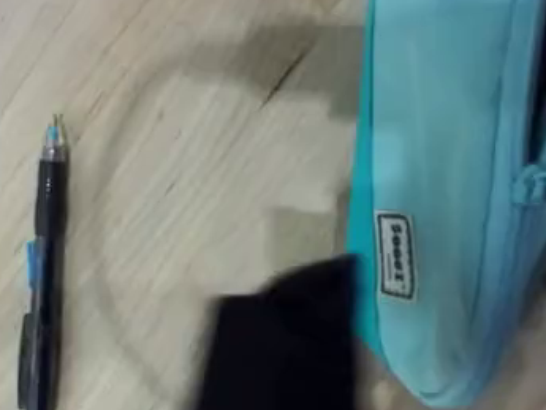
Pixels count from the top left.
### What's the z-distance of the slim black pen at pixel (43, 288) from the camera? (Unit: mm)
274 millimetres.

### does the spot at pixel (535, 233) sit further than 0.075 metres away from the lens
Yes.

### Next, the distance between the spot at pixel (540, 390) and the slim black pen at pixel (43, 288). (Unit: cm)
23.5 centimetres.

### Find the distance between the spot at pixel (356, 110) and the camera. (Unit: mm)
256 millimetres.

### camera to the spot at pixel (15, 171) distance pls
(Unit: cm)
27.9 centimetres.

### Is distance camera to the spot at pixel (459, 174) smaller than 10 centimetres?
No.

